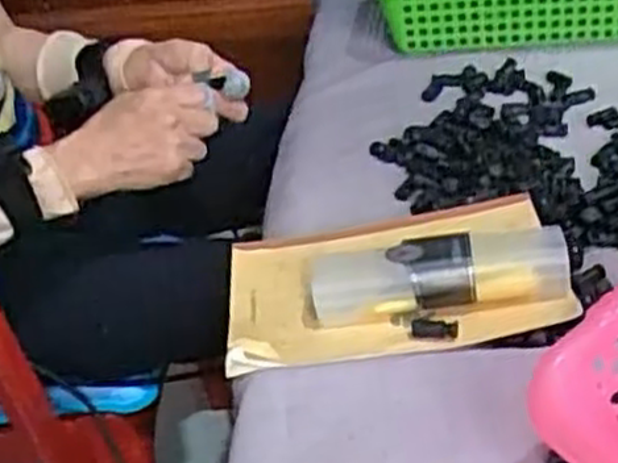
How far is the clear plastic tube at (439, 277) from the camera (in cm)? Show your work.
Opposite edges: (308, 291), (570, 257)
Physical size ~ 16.4 cm
Size in pixels = sqrt((570 - 308)**2 + (291 - 257)**2) = 264 px
Focal length ~ 940 px
Depth = focal length * physical size / size in pixels = 940 * 16.4 / 264 = 58.4 cm
